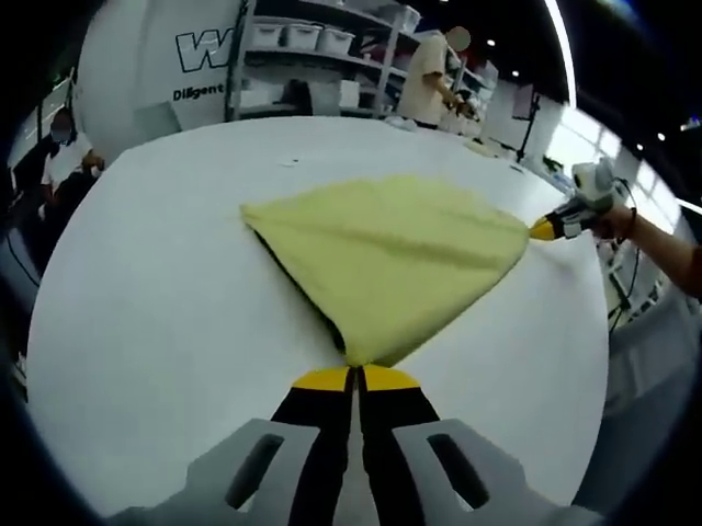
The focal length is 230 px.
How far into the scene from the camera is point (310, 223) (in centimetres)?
22.3

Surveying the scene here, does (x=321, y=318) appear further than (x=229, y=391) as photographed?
Yes

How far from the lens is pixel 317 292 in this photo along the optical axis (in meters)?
0.162

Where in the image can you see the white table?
(154, 285)

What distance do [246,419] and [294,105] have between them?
7.292ft

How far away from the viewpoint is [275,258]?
195mm

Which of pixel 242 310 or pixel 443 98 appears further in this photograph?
pixel 443 98

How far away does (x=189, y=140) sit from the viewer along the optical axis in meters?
0.471

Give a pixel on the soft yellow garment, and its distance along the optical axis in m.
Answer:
[389, 259], 0.195 m

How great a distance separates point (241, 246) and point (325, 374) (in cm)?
15.1

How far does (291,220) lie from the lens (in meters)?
0.223

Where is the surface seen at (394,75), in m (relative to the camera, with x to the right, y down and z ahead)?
(0.540, -2.654, 2.460)

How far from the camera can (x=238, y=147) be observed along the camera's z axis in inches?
16.64

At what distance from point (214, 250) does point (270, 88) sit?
2295 mm

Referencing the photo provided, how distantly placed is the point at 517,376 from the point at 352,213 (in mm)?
228

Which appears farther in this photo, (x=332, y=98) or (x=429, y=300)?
(x=332, y=98)

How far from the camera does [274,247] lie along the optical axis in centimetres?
19.0

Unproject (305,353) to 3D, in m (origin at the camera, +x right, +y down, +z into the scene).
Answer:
(-0.032, 0.057, 0.137)

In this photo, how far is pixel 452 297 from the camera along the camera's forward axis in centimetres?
18.4
